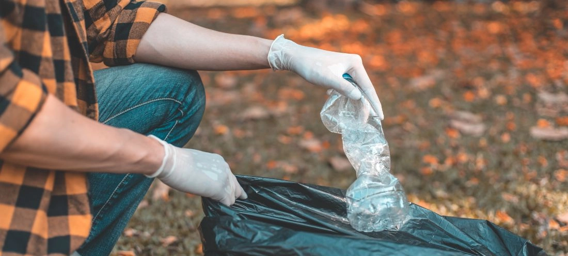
<question>Kindly provide the distance between the white latex glove near x=324, y=68 and the clear plastic water bottle near x=368, y=163.</question>
<answer>The distance of the white latex glove near x=324, y=68 from the clear plastic water bottle near x=368, y=163 is about 14.9 cm.</answer>
<question>what length is the clear plastic water bottle near x=368, y=163</question>
<answer>The longest visible dimension of the clear plastic water bottle near x=368, y=163 is 22.6 cm.</answer>
